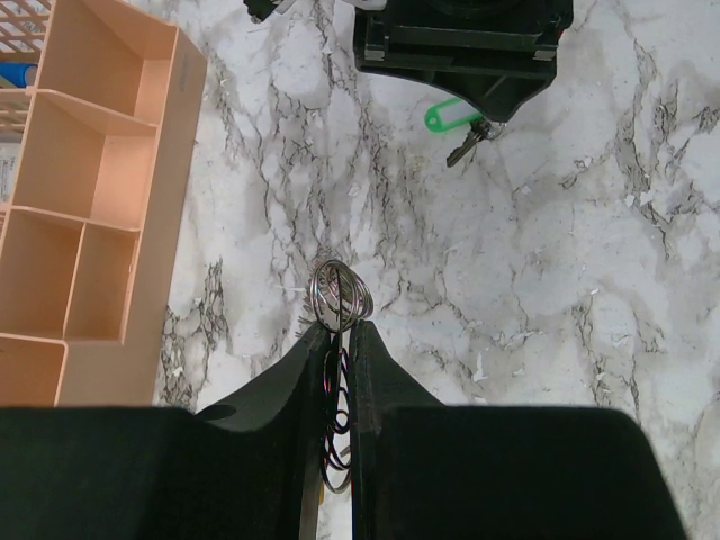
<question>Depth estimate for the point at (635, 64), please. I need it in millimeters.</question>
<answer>Maybe 308 mm.</answer>
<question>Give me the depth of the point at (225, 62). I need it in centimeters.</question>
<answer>It's roughly 36.9 cm from the lens.</answer>
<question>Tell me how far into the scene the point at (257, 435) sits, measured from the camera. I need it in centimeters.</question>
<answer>5.0 cm from the camera.</answer>
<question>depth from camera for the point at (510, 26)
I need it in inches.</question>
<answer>That's 7.6 in.</answer>
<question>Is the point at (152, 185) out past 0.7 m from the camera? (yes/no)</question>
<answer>no</answer>
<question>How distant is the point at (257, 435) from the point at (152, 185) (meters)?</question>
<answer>They're about 0.312 m apart.</answer>
